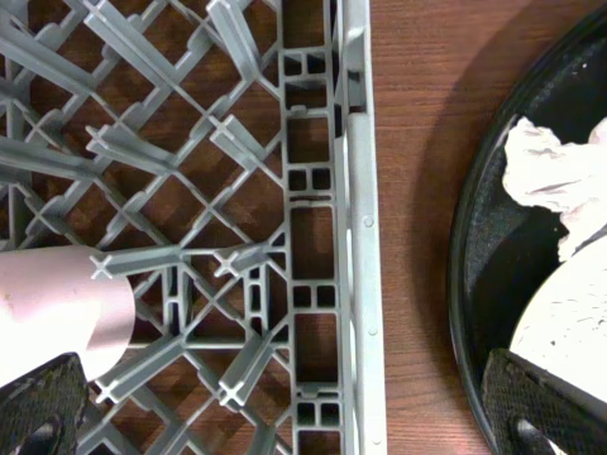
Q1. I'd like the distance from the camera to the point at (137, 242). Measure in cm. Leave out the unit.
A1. 25.6

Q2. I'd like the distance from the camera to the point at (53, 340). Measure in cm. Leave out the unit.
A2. 16.8

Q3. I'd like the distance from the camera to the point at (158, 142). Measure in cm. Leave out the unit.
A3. 26.0

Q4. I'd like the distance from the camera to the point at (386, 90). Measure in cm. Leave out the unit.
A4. 25.1

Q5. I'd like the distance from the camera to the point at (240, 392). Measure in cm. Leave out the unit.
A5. 16.5

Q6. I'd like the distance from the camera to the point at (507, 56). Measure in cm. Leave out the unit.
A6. 24.7

